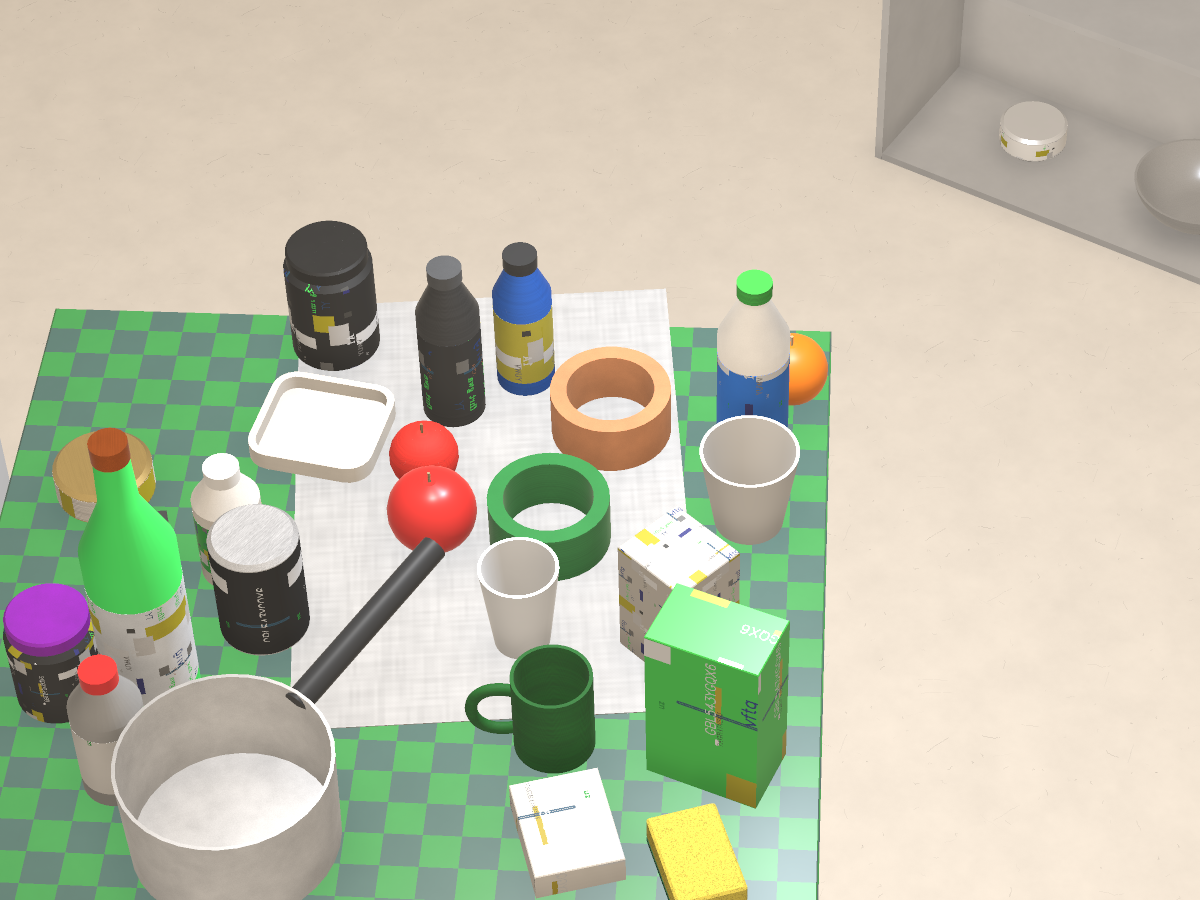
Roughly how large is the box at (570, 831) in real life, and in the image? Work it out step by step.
Real size: about 7.3 cm
Edges: (521, 845), (612, 820)
Apparent size = sqrt((612 - 521)^2 + (845 - 820)^2) = 94 px
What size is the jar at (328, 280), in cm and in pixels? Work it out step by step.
Real size: about 13.4 cm
Edges: (323, 221), (338, 370)
Apparent size = sqrt((338 - 323)^2 + (370 - 221)^2) = 150 px
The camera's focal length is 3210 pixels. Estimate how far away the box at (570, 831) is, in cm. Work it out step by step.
Distance from the camera = focal length * real size / apparent size = 3210 * 7.3 / 94 = 249.3 cm
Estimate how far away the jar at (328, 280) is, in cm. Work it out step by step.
Distance from the camera = focal length * real size / apparent size = 3210 * 13.4 / 150 = 286.8 cm
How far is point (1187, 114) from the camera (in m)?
4.031
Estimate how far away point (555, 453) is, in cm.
271.3
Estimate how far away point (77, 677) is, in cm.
254.7
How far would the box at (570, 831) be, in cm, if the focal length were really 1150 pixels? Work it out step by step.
Distance from the camera = focal length * real size / apparent size = 1150 * 7.3 / 94 = 89.3 cm
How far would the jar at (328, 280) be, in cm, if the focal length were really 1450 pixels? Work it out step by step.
Distance from the camera = focal length * real size / apparent size = 1450 * 13.4 / 150 = 129.5 cm
